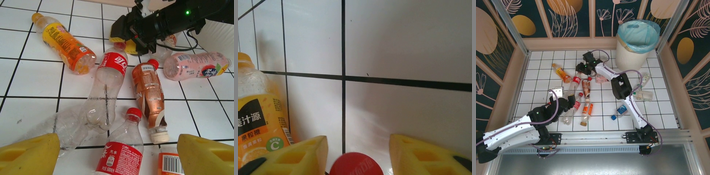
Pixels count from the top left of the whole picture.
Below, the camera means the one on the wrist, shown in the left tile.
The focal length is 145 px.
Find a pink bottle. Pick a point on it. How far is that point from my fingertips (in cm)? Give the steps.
Where the fingertips would meet: at (118, 140), depth ≈ 9.4 cm
Pink bottle: at (196, 65), depth ≈ 35.4 cm
Ahead = object depth − fingertip depth = 35.4 − 9.4 = 26.0 cm
Right of the fingertips ≈ 19.5 cm
Down from the fingertips ≈ -9.0 cm
Distance = √(ahead² + right² + down²) = √(26.0² + 19.5² + (-9.0)²) = 33.7 cm
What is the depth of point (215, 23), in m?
0.434
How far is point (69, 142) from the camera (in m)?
0.253
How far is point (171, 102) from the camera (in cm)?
34.6
